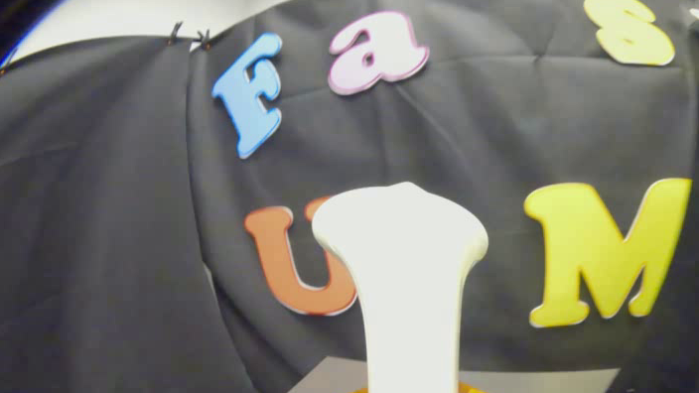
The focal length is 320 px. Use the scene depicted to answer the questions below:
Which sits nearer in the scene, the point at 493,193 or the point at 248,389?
the point at 493,193

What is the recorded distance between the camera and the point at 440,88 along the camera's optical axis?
22.26 inches

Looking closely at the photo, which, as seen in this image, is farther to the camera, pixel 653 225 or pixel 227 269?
pixel 227 269

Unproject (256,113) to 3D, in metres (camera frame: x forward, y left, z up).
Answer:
(0.743, 0.234, 0.240)

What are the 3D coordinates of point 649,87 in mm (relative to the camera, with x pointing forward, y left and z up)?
(371, -535, 296)

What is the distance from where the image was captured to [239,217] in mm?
786

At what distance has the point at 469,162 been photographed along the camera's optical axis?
549 mm

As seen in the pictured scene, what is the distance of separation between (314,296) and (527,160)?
558 millimetres

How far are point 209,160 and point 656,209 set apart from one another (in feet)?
3.33

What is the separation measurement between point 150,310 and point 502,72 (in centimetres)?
95.6

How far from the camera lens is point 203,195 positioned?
2.610 feet

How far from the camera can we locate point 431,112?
57.6 centimetres

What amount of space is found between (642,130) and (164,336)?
3.804ft

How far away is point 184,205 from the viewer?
2.560ft

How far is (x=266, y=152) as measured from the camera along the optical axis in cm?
73.9

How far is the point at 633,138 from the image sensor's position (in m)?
0.40
